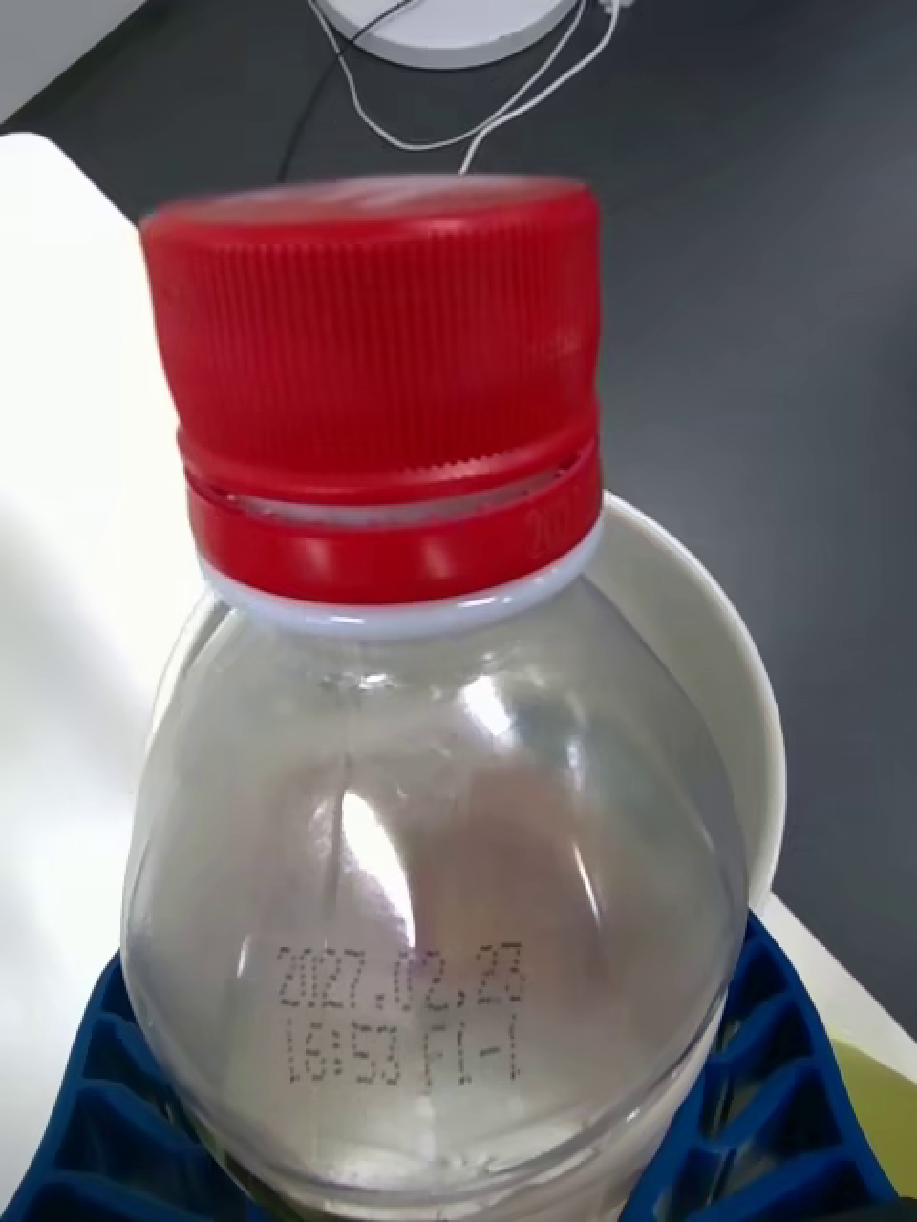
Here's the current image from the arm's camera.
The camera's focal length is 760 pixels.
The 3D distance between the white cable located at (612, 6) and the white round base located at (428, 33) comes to 364 mm.
